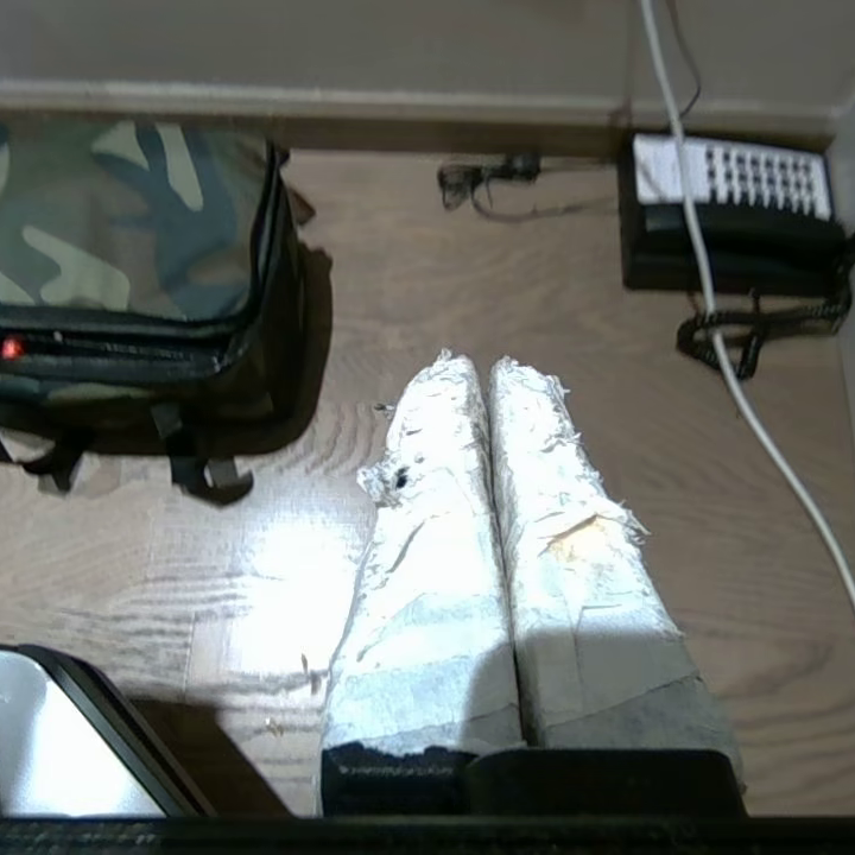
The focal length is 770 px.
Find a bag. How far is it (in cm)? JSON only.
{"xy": [88, 271], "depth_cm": 59.4}
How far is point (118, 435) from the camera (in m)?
0.728
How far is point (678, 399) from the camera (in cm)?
74.5
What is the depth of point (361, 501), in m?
0.710
